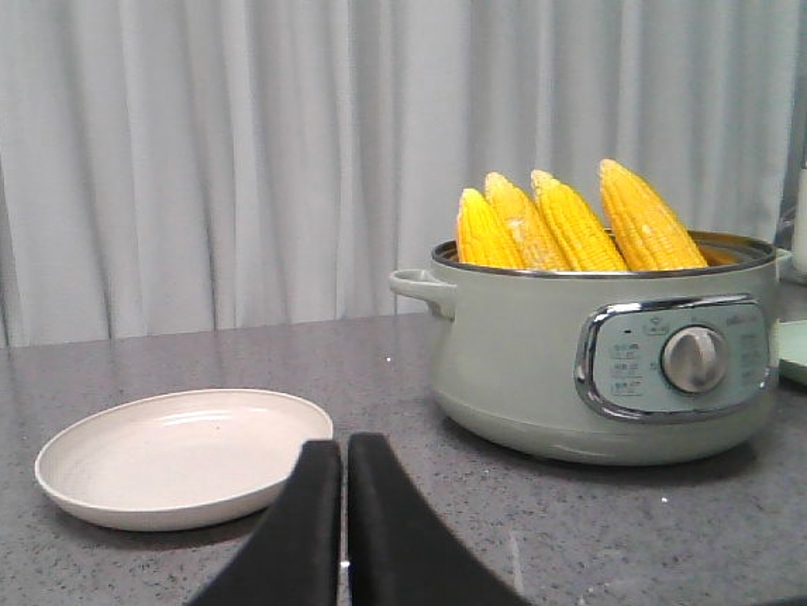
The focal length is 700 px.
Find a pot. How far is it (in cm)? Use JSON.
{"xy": [583, 367], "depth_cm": 41.9}
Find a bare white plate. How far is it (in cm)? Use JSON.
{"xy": [192, 458], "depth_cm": 48.6}
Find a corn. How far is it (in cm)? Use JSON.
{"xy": [655, 240], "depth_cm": 53.8}
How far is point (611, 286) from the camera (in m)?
0.413
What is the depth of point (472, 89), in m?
0.884
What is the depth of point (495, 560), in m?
0.367
